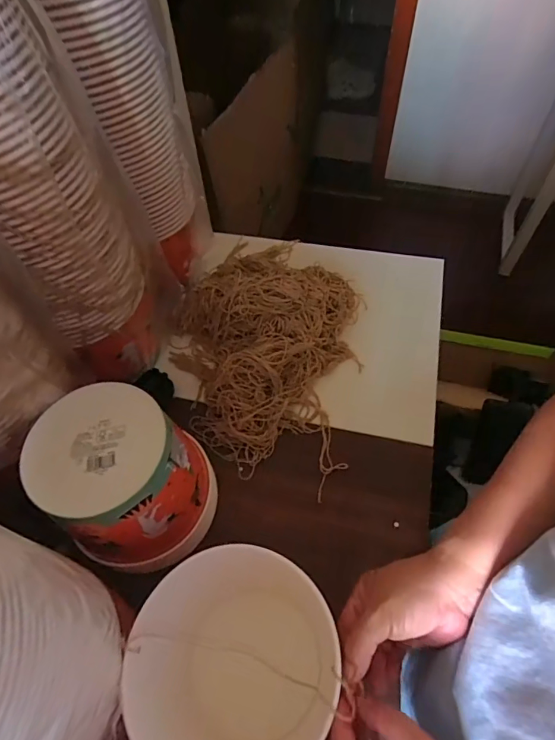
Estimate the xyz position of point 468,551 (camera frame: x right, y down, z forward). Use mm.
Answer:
(142, 135, 324)

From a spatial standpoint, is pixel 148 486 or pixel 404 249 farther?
pixel 404 249

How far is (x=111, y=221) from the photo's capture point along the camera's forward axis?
45.0 centimetres

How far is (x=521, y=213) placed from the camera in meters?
2.09

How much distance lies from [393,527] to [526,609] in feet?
0.78

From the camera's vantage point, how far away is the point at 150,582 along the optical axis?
50.0cm

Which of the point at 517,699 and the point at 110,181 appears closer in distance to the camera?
the point at 517,699

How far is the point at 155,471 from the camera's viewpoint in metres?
0.39

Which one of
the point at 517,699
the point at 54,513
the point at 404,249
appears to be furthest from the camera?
the point at 404,249

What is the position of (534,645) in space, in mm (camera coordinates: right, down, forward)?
(154, 165, 261)

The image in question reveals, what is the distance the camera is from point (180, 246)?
2.069 feet

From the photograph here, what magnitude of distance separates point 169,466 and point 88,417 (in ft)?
0.31

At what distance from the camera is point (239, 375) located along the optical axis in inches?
22.38

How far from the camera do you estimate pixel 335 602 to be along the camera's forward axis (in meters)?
0.46

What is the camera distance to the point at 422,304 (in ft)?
2.31

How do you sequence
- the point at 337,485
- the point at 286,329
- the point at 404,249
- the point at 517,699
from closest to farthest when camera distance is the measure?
the point at 517,699 < the point at 337,485 < the point at 286,329 < the point at 404,249

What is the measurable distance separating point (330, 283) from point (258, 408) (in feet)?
0.76

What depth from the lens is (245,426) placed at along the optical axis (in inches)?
22.14

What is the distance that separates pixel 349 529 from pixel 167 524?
0.21 meters

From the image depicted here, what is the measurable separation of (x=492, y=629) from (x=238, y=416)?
349 millimetres

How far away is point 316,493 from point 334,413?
11.3 centimetres

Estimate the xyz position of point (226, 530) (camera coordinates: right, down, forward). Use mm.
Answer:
(-58, 183, 497)
